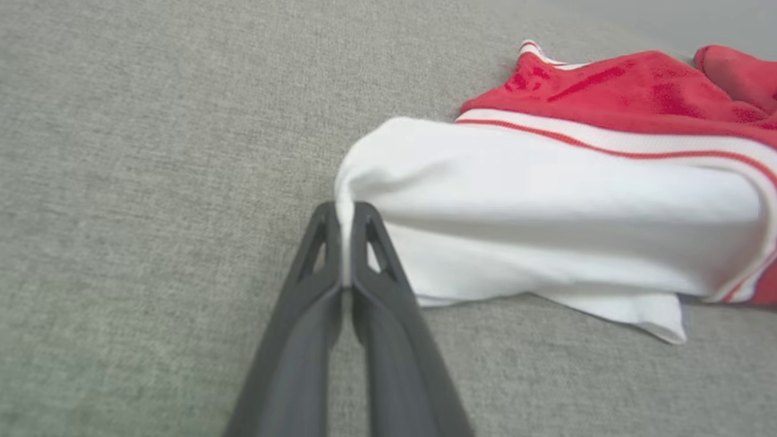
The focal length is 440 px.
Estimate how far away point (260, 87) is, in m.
0.163
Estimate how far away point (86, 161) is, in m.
0.123
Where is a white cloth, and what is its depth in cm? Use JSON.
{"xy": [522, 214], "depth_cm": 11.6}
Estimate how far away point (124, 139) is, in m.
0.132
